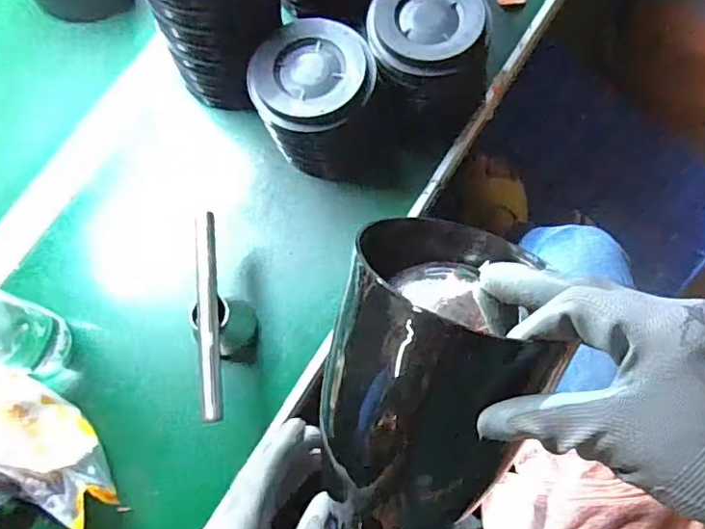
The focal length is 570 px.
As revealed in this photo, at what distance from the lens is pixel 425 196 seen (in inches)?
24.83

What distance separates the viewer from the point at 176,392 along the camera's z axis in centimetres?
60.6

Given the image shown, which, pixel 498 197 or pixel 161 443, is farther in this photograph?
pixel 498 197

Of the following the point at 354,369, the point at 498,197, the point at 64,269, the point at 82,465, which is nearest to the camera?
the point at 354,369

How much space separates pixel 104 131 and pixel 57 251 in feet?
0.536

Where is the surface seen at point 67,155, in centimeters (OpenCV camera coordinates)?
(-32.3, -12.2, 73.4)

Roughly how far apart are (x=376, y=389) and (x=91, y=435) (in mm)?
382

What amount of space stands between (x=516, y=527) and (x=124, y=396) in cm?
40.4

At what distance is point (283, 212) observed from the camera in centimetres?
65.6

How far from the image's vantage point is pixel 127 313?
66.1 cm

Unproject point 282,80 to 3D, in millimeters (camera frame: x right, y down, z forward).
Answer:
(-62, -175, 584)

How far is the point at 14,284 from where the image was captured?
63.6 cm

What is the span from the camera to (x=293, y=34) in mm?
592

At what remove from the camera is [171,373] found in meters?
0.619

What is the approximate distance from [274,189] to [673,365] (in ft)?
1.690

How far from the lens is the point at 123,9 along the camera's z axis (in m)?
0.764

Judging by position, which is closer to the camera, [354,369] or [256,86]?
[354,369]

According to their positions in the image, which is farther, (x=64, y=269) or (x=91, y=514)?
(x=64, y=269)

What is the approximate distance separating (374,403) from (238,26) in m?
0.453

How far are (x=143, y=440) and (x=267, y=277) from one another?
0.200m

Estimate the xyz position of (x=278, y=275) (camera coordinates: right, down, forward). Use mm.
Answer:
(-74, 15, 632)

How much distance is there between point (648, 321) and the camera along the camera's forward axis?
217 millimetres

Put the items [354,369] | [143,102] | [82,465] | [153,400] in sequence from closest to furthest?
[354,369], [82,465], [153,400], [143,102]
